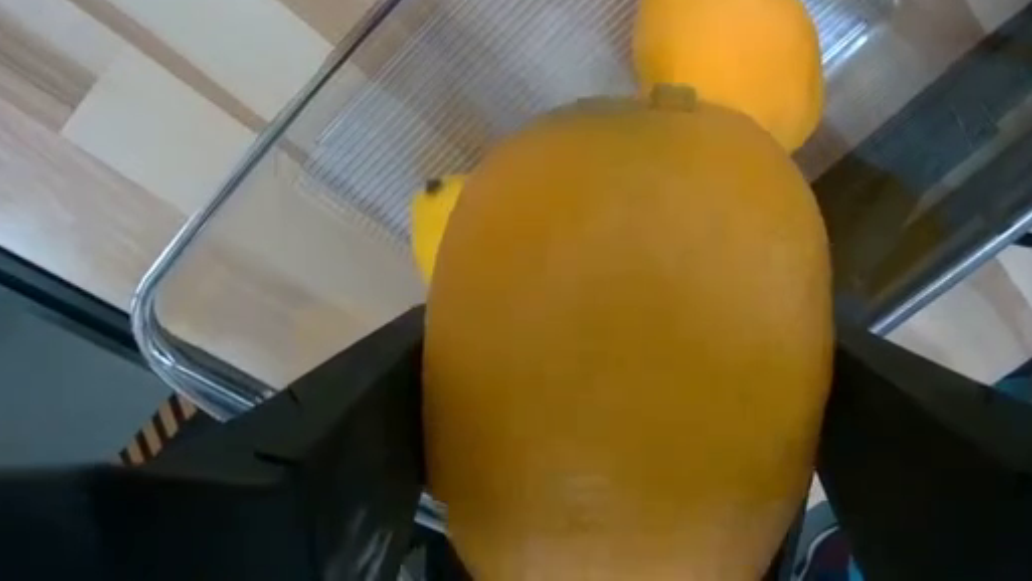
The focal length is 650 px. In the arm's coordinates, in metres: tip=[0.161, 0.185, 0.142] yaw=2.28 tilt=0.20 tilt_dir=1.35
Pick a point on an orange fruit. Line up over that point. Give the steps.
Orange fruit: pixel (628, 332)
Going straight down, the gripper lands at: (614, 335)
Gap right in the image ≈ -0.005 m (measured parallel to the ground, though from here the point appears right of the landing spot)
Gap up in the image ≈ 0.022 m
Image right, in the arm's axes = (cos(yaw), sin(yaw)) = (cos(2.28), sin(2.28)) = (-0.651, 0.759)
Image up, in the arm's axes = (-sin(yaw), cos(yaw)) = (-0.759, -0.651)
Move = gap right · image right + gap up · image up = -0.005 · (-0.651, 0.759) + 0.022 · (-0.759, -0.651) = (-0.013, -0.018) m
Target = tip + move = (0.161, 0.185) + (-0.013, -0.018) = (0.148, 0.167) m
Distance to move = √((-0.013)² + (-0.018)²) = 0.022 m
Lined up before moving (within 0.02 m)? 0.022 ≥ 0.02, so no
